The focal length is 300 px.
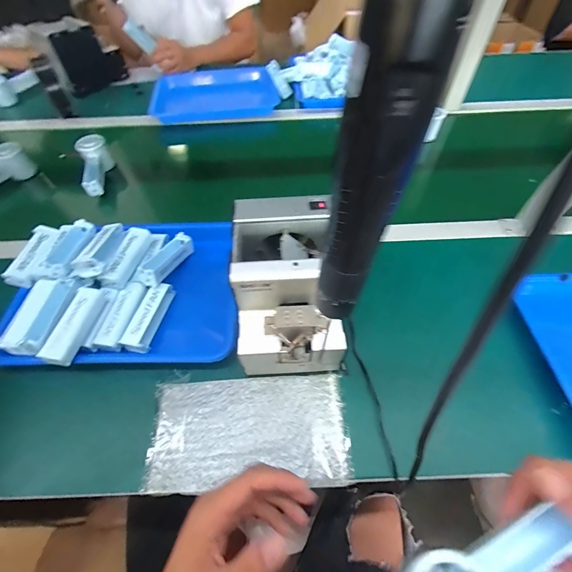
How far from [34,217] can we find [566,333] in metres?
1.175

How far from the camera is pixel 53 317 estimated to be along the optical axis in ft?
1.289

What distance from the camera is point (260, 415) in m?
0.371

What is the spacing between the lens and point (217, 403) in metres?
0.380

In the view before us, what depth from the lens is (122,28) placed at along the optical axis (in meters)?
0.833

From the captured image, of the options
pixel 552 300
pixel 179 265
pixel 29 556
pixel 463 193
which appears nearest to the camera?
pixel 29 556

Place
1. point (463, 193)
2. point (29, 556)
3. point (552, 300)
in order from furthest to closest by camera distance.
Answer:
point (463, 193), point (552, 300), point (29, 556)

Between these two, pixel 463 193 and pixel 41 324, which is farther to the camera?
pixel 463 193

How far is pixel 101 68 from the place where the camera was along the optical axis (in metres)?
0.882

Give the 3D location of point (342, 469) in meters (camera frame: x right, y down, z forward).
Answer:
(0.063, 0.205, 0.337)

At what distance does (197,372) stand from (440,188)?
3.241 ft

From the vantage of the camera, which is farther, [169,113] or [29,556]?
[169,113]

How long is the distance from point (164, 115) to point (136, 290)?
1.999ft

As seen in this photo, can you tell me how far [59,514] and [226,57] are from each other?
1375mm

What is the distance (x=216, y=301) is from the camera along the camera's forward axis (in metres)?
0.570

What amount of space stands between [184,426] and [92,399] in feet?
0.637

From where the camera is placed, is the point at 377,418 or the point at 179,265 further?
the point at 179,265

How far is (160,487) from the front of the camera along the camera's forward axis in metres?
0.330

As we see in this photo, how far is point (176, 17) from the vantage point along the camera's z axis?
1.036 m

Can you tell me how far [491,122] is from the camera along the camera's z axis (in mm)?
864

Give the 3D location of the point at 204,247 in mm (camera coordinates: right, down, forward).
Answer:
(-144, -68, 534)

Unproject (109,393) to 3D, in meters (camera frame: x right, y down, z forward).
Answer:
(-0.274, 0.167, 0.469)

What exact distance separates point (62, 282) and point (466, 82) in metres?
0.942
